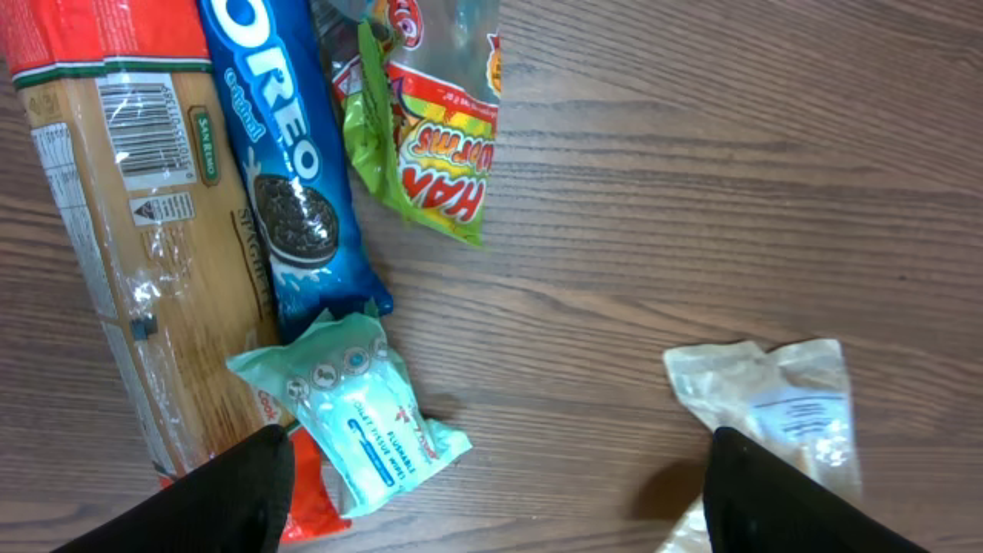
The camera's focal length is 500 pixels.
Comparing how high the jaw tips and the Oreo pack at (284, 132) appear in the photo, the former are lower.
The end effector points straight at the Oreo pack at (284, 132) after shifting 9 centimetres to the left and 3 centimetres up.
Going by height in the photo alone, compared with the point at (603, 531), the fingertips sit higher.
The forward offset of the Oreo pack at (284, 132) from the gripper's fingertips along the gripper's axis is 16 centimetres.
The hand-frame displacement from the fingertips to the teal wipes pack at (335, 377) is 7 centimetres to the left, 7 centimetres down and 12 centimetres forward.
